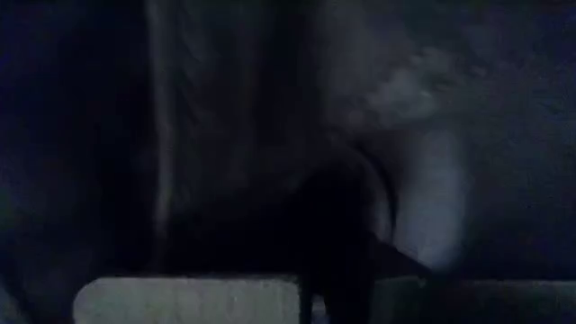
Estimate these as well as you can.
the spot at pixel (472, 292) distance from lens: 35 millimeters
distant one of the spot at pixel (375, 265), the spot at pixel (227, 307): the spot at pixel (375, 265)
the spot at pixel (387, 291) depth (from camera): 45 millimeters
depth at the spot at pixel (371, 260): 63 millimeters
the spot at pixel (102, 305) distance from lens: 35 millimeters
